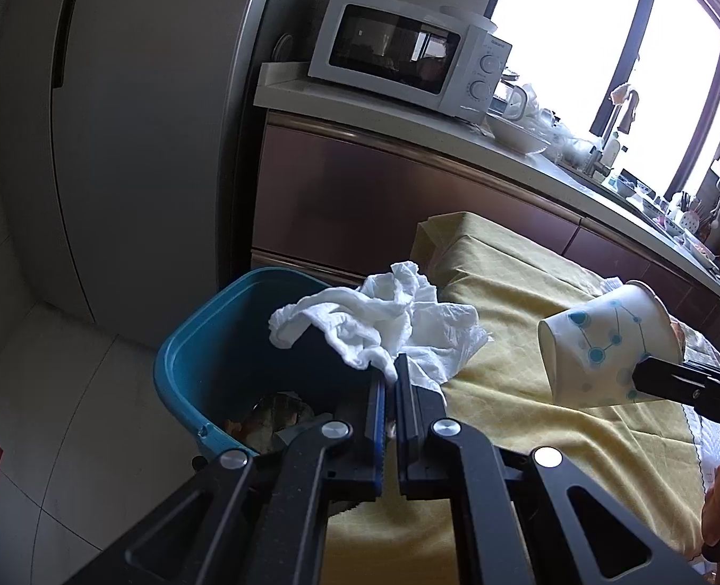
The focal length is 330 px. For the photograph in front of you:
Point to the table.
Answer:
(570, 448)

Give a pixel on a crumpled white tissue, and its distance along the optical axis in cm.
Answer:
(384, 324), 13.8 cm

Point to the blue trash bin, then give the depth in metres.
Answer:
(193, 358), 0.272 metres

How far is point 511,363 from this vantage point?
0.245 metres

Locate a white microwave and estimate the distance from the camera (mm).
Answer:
(410,58), 602 mm

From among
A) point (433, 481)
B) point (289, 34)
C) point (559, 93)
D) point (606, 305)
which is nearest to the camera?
point (433, 481)

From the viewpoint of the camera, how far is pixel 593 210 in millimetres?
595

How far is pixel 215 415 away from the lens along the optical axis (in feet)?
1.129

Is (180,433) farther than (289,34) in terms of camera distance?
Yes

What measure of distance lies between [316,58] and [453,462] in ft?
2.647

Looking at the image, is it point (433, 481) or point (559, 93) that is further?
point (559, 93)

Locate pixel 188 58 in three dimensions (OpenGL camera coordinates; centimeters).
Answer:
(-29.3, 37.6, -37.7)

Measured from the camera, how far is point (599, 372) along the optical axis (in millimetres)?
133

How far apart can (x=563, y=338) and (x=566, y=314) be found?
1.6 centimetres

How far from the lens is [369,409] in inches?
3.61

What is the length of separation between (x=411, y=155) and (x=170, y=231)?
50.8 cm

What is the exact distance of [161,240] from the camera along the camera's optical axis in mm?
608

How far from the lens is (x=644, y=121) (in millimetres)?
950

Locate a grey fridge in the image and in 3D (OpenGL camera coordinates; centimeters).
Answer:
[134, 114], at (-42.8, 32.1, -43.1)

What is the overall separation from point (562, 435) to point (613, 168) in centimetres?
128.4

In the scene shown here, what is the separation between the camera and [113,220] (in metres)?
0.577

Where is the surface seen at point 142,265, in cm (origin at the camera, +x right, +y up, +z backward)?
(-52.1, 5.9, -65.5)
